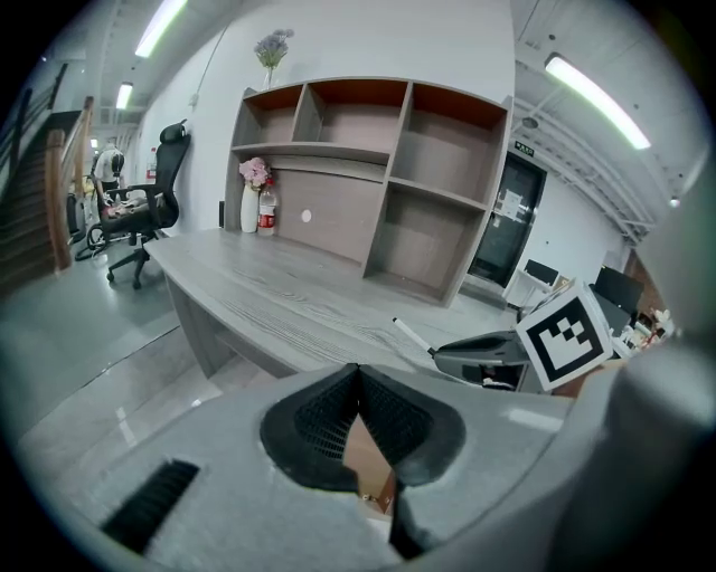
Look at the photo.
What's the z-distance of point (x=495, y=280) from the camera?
289.9 centimeters.
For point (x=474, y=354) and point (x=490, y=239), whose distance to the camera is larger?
Point (x=490, y=239).
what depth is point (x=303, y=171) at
54.9 centimeters.
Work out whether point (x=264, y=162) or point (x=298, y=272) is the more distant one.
Point (x=264, y=162).
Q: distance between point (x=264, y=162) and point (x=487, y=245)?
360.5 centimeters.
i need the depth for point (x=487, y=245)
274.2 centimeters.
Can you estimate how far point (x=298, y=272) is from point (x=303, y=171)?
41.4 centimeters.
